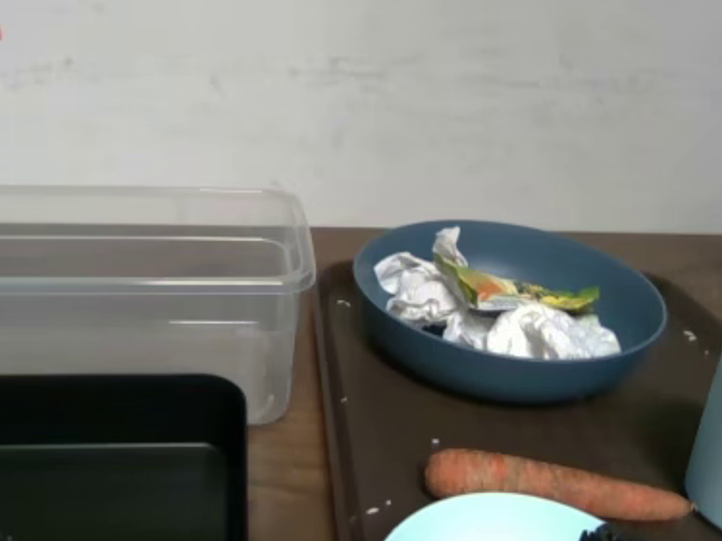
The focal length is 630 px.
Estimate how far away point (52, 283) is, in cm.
29.7
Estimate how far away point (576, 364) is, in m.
0.347
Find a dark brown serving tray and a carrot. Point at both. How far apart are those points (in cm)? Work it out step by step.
Dark brown serving tray: pixel (620, 434), depth ≈ 36.3 cm
Carrot: pixel (466, 470), depth ≈ 30.6 cm
Offset across the image ≈ 10.6 cm
Depth offset = 36.3 − 30.6 = 5.7 cm
Straight-line distance = √(offset across the image² + depth offset²) = √(10.6² + 5.7²) = 12.0 cm
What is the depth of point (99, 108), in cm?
54.9
